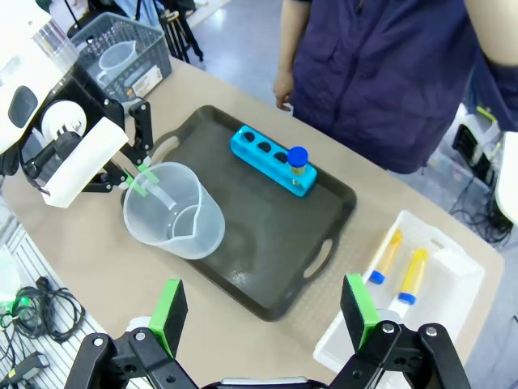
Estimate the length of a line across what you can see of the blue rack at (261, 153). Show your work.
Physical size: about 17.4 cm
Edges: (234, 134), (311, 185)
Apparent size = sqrt((311 - 234)^2 + (185 - 134)^2) = 92 px
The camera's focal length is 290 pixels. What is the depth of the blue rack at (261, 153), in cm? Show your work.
Distance from the camera = focal length * physical size / apparent size = 290 * 17.4 / 92 = 54.8 cm
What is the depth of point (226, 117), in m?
0.602
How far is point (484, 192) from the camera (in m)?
1.424
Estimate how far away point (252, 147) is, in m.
0.537
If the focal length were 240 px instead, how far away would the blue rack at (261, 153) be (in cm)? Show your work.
Distance from the camera = focal length * physical size / apparent size = 240 * 17.4 / 92 = 45.4 cm
